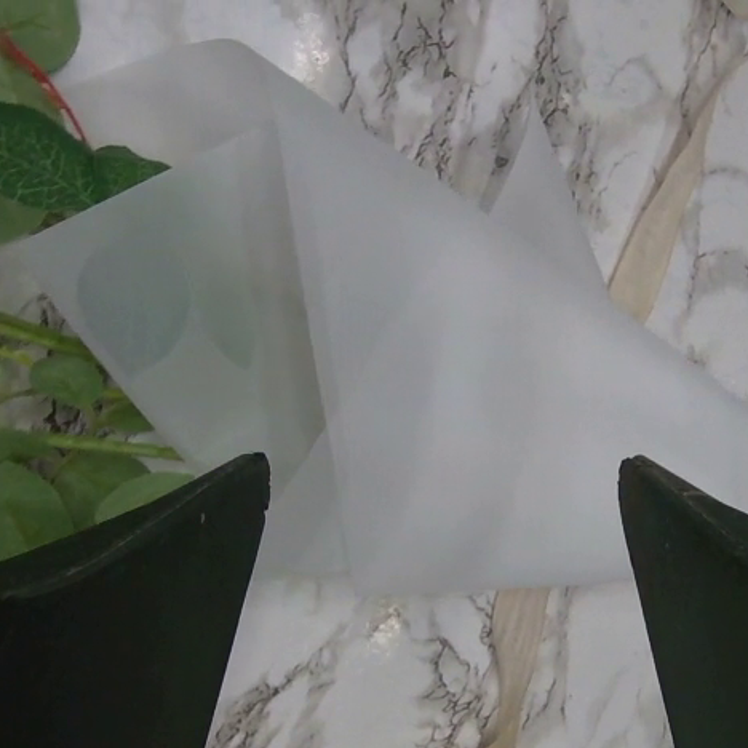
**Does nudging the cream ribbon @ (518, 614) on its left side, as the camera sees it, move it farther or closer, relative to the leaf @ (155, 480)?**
Farther

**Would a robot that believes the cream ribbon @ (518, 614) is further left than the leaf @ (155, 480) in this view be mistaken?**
Yes

